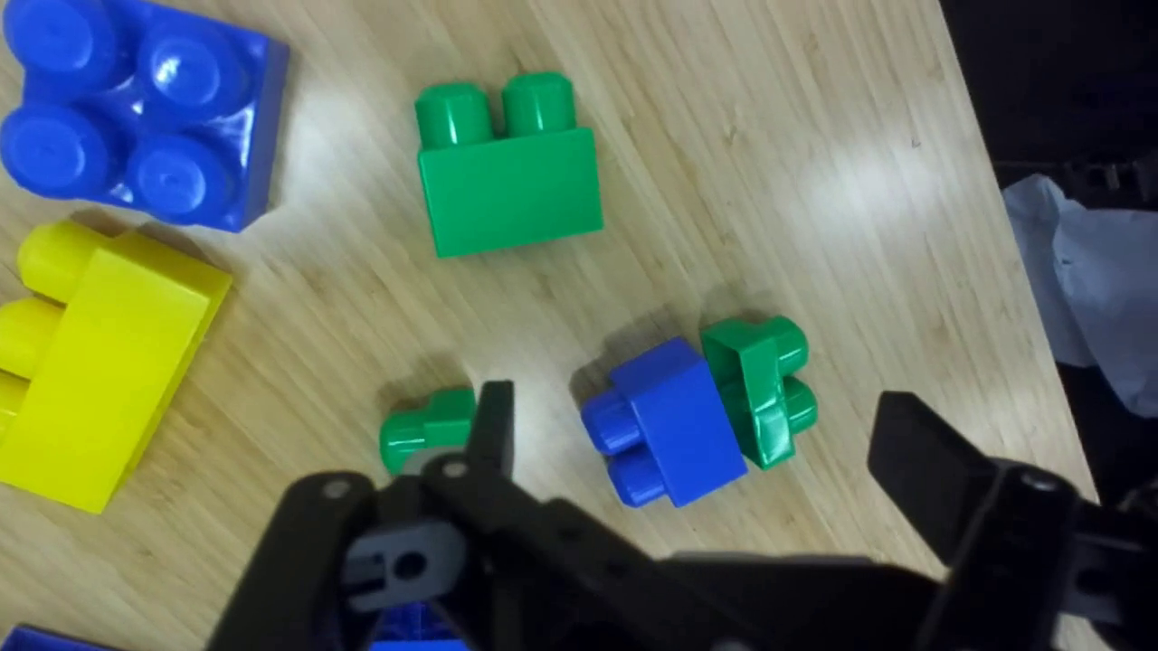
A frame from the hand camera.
If the small green block located at (423,428) tows the small blue brick located at (657,423) behind it, which way is the pair heading in the image, right or left? Left.
If a cloth is pulled across the picture starting from the left edge, which gets covered first: the small green block located at (423,428) or the small blue brick located at (657,423)? The small green block.
